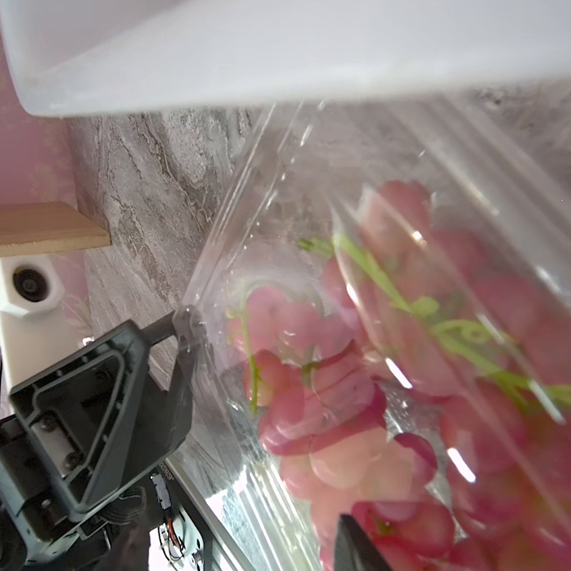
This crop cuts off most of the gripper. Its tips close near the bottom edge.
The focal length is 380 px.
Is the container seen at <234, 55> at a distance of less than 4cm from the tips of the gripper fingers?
No.
